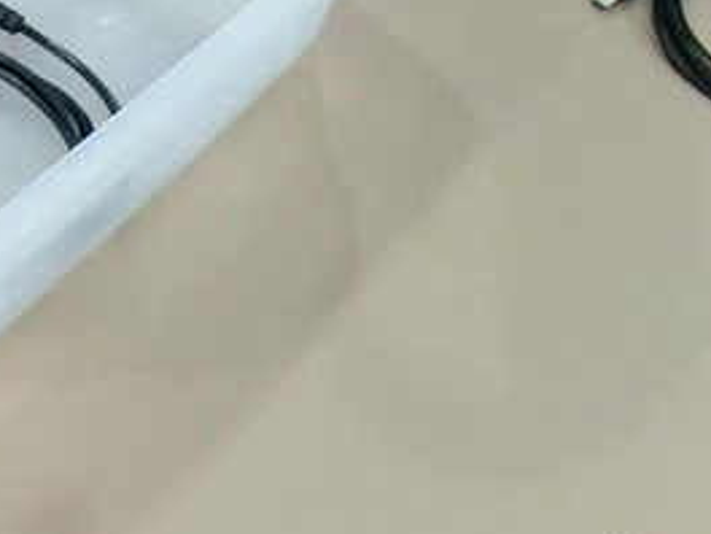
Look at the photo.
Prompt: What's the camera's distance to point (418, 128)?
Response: 0.526 metres

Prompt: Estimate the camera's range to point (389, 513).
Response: 0.431 metres

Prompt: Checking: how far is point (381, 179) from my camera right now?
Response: 0.507 metres

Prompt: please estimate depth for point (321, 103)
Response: 0.521 metres

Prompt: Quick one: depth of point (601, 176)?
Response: 0.535 metres

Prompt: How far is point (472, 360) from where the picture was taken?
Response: 0.471 metres

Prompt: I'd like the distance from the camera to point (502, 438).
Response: 0.457 metres

